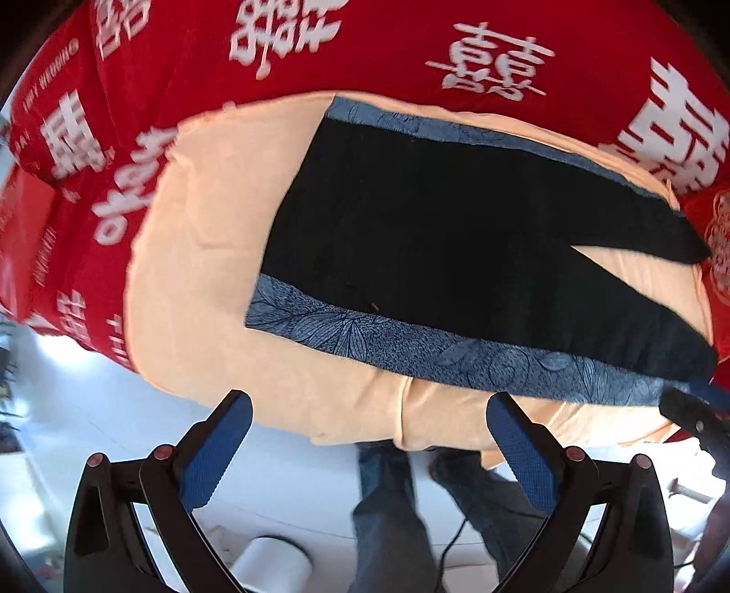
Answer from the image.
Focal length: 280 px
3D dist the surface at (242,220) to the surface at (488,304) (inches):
12.3
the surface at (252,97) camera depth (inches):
14.7
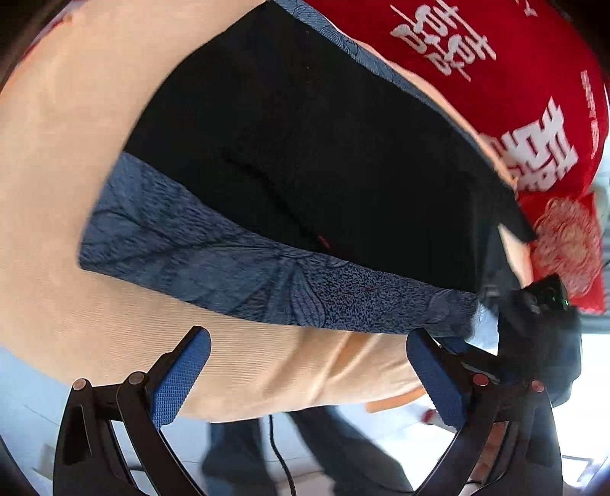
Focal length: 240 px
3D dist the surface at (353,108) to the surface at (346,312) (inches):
6.7
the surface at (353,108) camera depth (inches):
6.8
